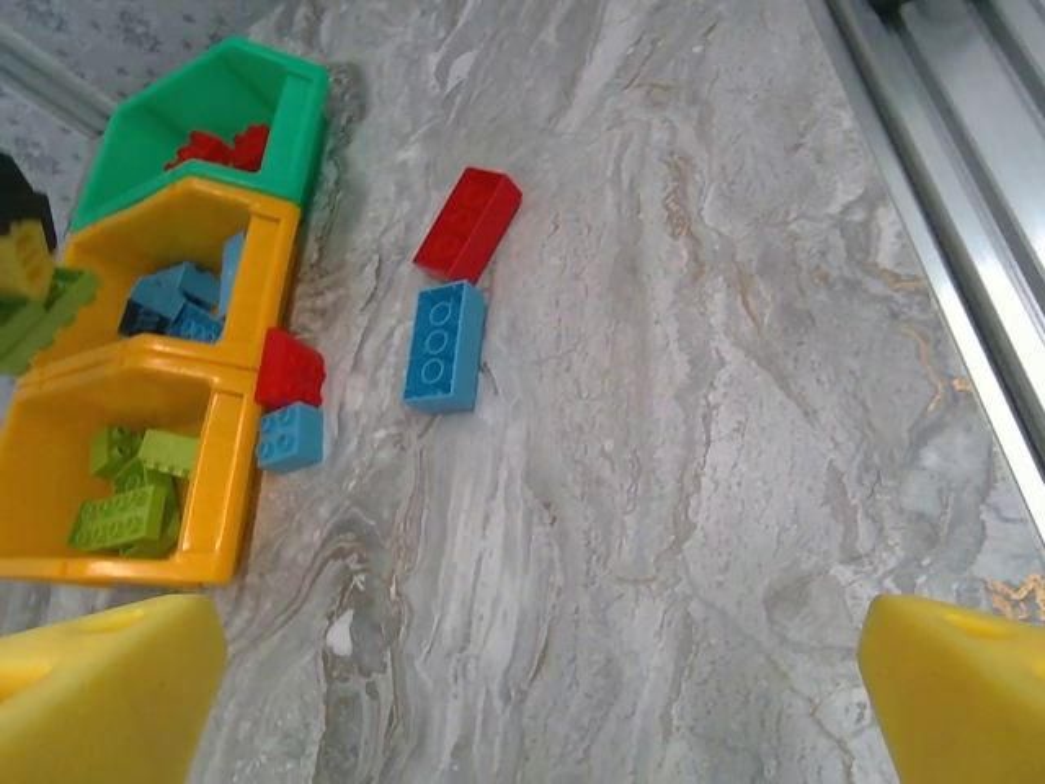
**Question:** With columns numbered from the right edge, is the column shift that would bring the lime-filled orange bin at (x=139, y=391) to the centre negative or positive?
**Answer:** negative

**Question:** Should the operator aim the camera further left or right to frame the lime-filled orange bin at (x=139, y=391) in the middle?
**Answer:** left

